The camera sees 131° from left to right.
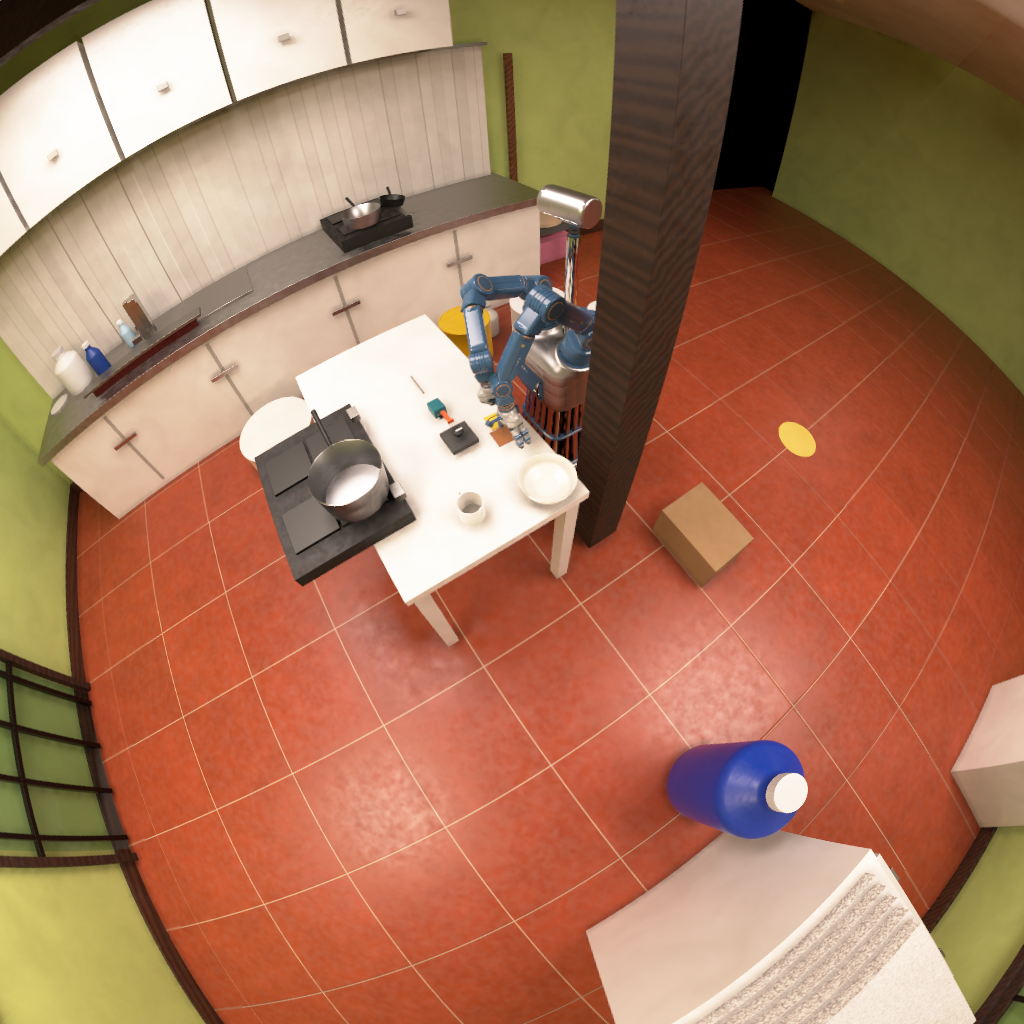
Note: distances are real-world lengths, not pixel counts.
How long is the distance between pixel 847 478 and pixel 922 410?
1.596 metres

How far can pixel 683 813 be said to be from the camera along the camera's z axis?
1.481m

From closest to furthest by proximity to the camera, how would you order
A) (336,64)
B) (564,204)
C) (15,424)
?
(564,204)
(336,64)
(15,424)

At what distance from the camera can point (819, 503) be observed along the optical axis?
2.313 metres

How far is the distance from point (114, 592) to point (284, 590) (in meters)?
1.509

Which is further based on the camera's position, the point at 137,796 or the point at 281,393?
the point at 281,393

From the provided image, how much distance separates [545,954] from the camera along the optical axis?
49.90 inches

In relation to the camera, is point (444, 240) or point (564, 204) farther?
point (444, 240)

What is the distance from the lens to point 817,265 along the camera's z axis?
385.8cm

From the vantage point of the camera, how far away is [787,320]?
127.23 inches

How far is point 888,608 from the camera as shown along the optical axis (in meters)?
1.943

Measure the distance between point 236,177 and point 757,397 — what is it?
384.1cm

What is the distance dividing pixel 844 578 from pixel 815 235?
208.94 inches

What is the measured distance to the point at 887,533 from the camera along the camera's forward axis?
2.179 meters

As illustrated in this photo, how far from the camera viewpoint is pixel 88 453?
6.541ft

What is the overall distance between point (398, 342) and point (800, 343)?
3248 mm

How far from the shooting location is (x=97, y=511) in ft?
8.314

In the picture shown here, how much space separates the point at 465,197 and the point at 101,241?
8.434 ft

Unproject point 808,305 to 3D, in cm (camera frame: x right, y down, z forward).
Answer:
(290.3, -202.2, 338.4)

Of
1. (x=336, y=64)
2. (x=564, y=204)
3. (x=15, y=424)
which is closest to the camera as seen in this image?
(x=564, y=204)

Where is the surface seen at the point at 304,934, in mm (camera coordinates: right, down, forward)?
(-987, 2010, 1278)

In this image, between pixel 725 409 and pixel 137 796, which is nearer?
pixel 137 796

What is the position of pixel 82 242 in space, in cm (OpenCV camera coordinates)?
(-270.9, -170.0, 149.5)
